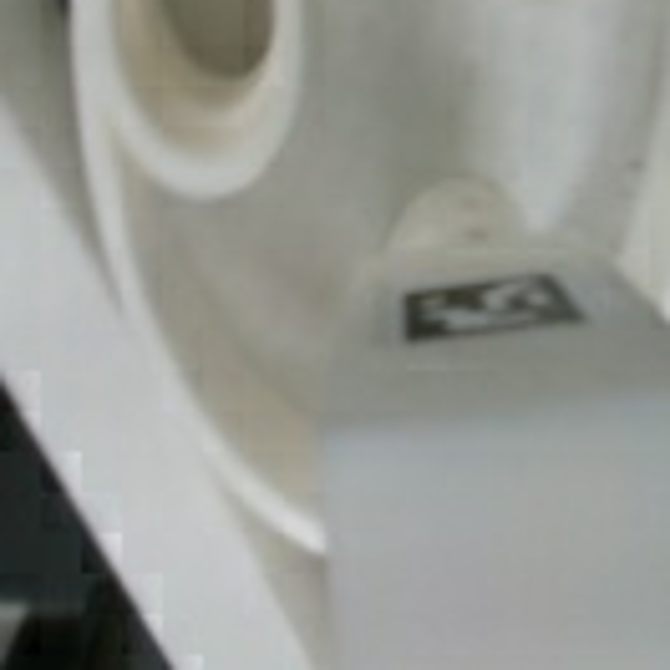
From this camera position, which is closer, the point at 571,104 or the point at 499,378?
the point at 499,378

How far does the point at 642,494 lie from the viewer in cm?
6.6

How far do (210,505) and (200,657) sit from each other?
1.8 centimetres

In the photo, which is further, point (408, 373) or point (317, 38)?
point (317, 38)

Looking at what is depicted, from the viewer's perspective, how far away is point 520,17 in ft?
0.449

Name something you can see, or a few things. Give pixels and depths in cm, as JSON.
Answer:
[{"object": "leg", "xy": [525, 520], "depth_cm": 6.7}]

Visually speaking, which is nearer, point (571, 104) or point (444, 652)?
point (444, 652)

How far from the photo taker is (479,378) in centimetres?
7.3

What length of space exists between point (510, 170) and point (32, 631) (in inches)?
3.69

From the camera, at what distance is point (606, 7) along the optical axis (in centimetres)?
13.5

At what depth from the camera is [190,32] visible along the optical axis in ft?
0.461

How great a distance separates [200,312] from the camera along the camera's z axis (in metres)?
0.143

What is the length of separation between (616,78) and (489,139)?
2.3cm

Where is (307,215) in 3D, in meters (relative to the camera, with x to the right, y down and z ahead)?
(-0.005, -0.012, 0.148)

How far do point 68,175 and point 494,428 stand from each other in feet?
0.283

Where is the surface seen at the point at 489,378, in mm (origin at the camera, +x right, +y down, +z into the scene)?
(14, 2, 72)

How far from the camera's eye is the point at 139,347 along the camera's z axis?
0.133m

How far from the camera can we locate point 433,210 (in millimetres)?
144
